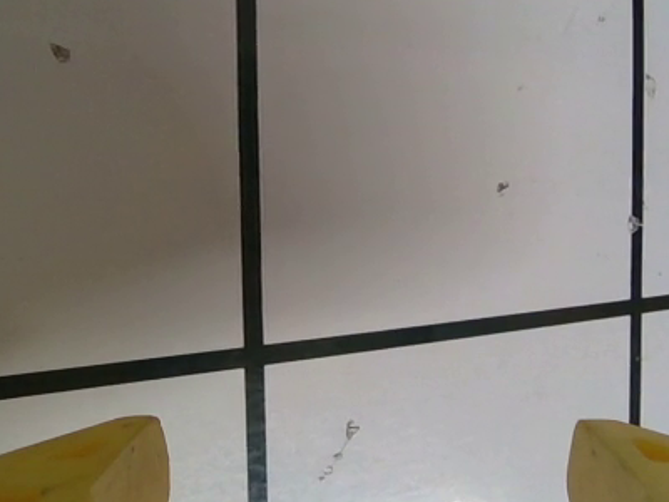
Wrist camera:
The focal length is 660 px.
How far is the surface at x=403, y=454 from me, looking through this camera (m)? Looks like 0.144 meters.
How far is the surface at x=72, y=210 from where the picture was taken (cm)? 11.4 centimeters.
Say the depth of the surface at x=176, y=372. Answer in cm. Roughly 12.4 centimeters.
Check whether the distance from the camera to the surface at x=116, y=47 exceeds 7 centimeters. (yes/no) yes
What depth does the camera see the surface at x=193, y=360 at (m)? Roughly 0.125 meters.
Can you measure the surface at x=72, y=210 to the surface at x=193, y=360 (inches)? Approximately 1.4 inches.
